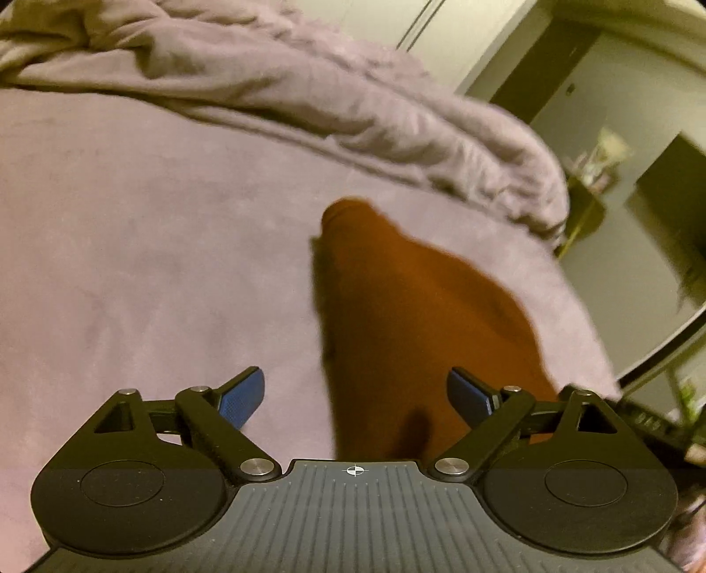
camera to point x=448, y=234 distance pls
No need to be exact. Point x=448, y=234 sits about 44 centimetres away.
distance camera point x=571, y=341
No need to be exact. Estimated at 43 centimetres.
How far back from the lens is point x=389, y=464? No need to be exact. 6 centimetres from the camera.
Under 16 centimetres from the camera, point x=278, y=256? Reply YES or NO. NO
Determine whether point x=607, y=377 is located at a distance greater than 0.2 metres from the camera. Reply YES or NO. YES
